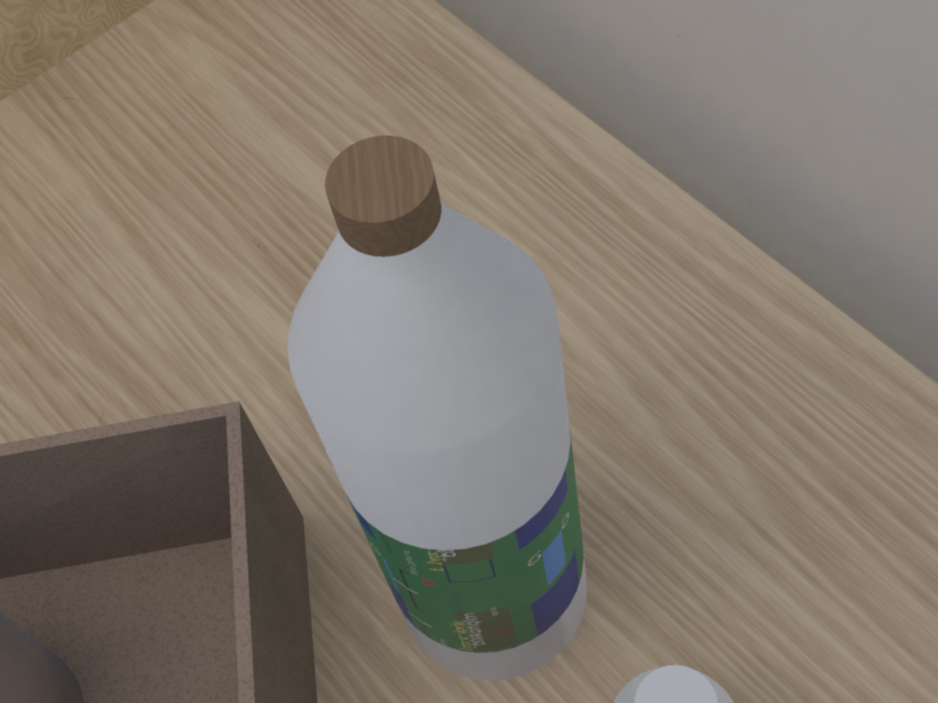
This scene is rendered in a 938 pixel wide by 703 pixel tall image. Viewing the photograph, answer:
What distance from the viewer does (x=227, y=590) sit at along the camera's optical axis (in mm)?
633

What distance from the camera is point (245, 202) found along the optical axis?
0.76 m

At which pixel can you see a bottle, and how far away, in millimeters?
[444,415], 394 millimeters

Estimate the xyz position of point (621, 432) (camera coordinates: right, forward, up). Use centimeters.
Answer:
(7.6, 65.5, -4.0)

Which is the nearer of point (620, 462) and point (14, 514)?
point (14, 514)

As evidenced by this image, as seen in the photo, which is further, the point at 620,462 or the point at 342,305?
the point at 620,462

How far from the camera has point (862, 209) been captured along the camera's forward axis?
672mm

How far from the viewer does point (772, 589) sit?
1.984 ft

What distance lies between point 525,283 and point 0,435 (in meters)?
0.40

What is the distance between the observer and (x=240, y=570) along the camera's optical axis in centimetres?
51.0

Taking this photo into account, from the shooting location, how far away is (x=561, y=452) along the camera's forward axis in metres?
0.46

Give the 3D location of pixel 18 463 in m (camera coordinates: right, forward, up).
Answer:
(-0.191, 0.557, -0.048)

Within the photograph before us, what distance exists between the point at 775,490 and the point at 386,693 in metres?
0.21

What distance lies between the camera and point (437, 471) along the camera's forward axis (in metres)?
0.41

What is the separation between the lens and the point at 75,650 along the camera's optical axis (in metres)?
0.63

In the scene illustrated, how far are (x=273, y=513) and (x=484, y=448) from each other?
0.20m

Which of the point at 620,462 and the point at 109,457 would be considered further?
the point at 620,462

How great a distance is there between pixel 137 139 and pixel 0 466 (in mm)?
297
